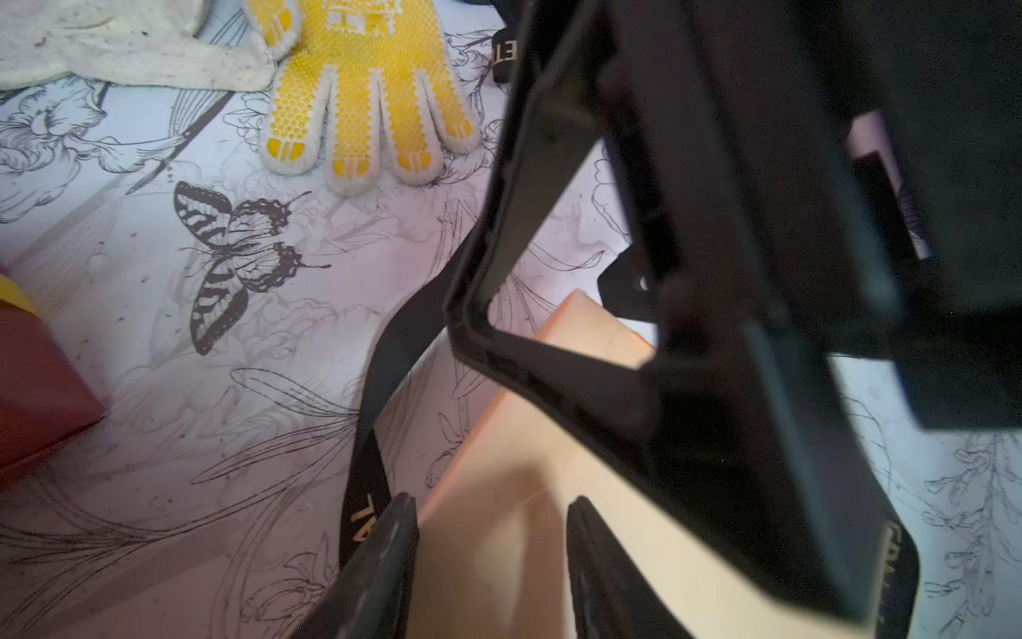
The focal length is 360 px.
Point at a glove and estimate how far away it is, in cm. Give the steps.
Pixel: (367, 63)
Edge pixels: (271, 100), (459, 82)
Apparent span = √((459 - 271)² + (100 - 82)²) = 189 px
True span ≈ 11.3 cm
Distance = focal length · true span / apparent span = 360 · 11.3 / 189 = 21.5 cm
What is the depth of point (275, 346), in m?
0.165
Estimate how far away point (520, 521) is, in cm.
9.4
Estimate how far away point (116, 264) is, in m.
0.164
